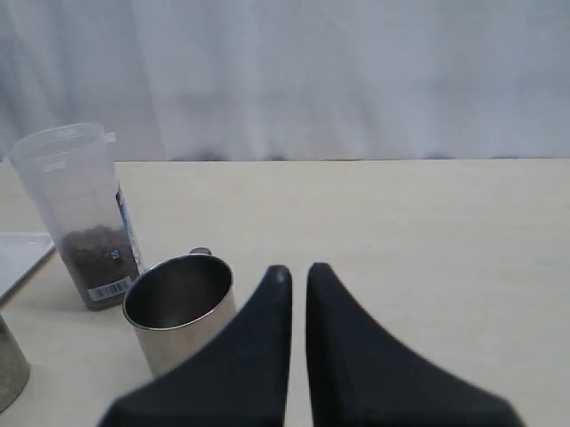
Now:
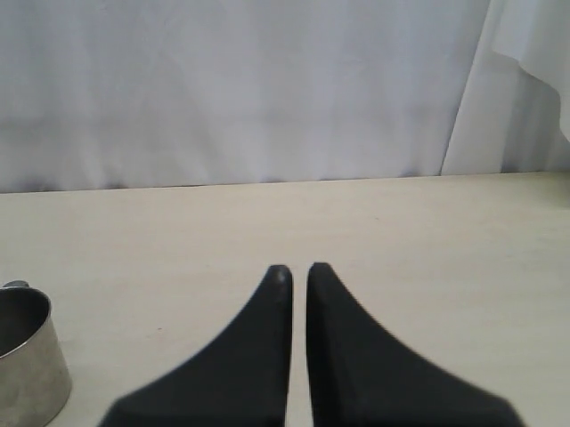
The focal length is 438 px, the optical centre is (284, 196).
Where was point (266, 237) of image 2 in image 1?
[431, 220]
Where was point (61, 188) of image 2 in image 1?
[228, 158]
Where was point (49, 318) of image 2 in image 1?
[231, 288]
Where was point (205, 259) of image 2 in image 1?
[365, 239]
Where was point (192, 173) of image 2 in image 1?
[350, 148]
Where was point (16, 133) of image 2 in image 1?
[193, 107]
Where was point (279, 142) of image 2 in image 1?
[448, 116]
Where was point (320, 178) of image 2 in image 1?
[493, 156]
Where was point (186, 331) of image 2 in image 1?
hidden
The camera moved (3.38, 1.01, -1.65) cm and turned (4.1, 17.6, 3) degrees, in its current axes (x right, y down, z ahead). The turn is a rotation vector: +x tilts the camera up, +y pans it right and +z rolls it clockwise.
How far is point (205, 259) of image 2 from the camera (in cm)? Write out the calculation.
Match in image 1: (365, 239)
Lens distortion: small
Corrected for the turn = (365, 239) rotated by (-4.1, -17.6, -3) degrees = (232, 270)
Disparity in x = 232 - 205 = 27 px
Pixels from centre = 232 - 284 = -52 px
Depth = (focal length * move right - pixels from centre * move ahead) / disparity = (438 * 3.38 - (-52) * (-1.65)) / 27 = (1480.44 - 85.8) / 27 = 1394.64 / 27 = 51.7 cm
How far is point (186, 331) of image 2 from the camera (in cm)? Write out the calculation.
Match in image 1: hidden, so can't triangulate
Depth by eye ~ 41.3 cm
